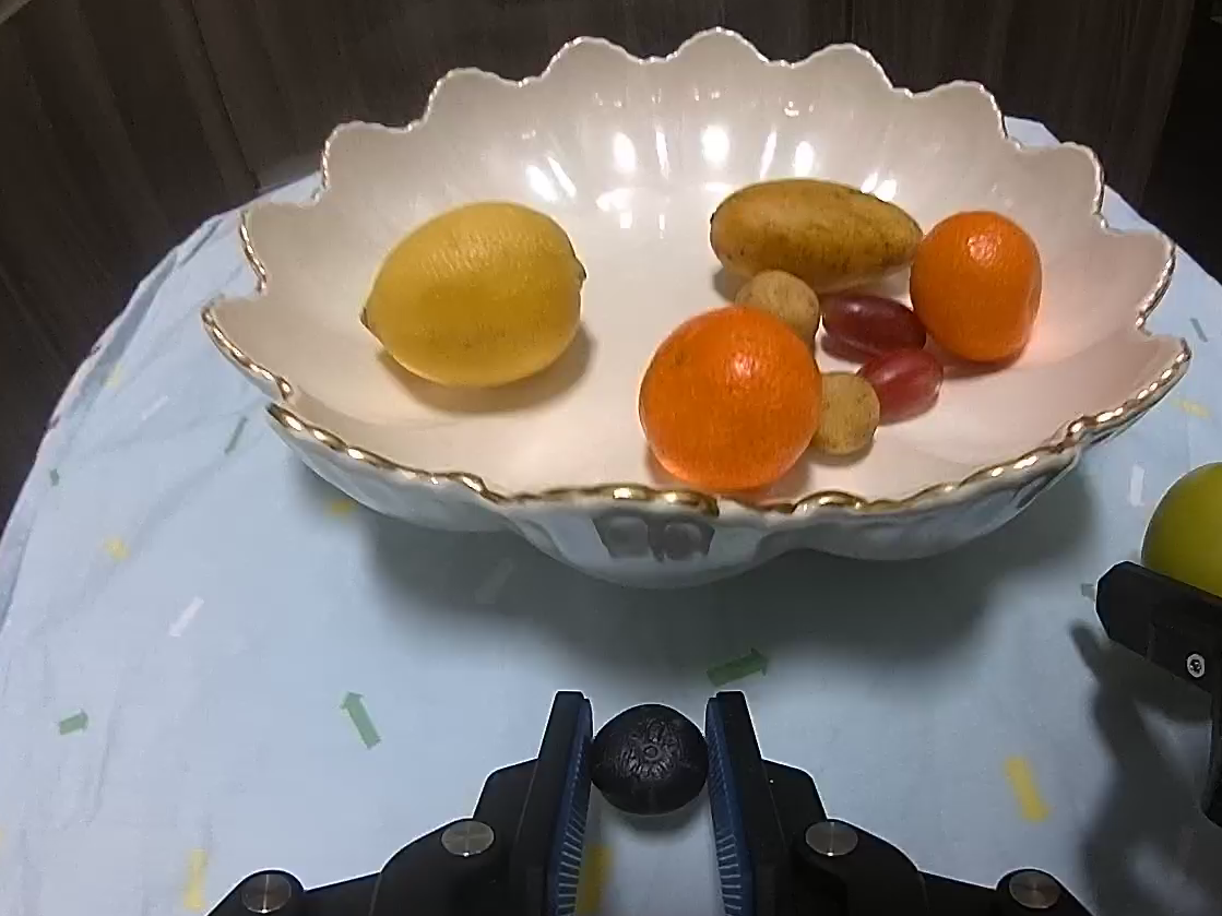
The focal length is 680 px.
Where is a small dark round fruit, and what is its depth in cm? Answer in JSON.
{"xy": [645, 758], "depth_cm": 12.1}
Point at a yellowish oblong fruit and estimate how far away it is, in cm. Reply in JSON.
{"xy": [833, 236], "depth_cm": 18.9}
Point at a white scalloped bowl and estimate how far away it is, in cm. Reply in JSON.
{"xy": [628, 147], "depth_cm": 25.5}
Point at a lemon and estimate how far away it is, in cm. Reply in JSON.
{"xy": [476, 300], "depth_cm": 16.1}
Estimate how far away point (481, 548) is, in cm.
17.2
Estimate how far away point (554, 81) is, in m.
0.246
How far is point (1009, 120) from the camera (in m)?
0.316
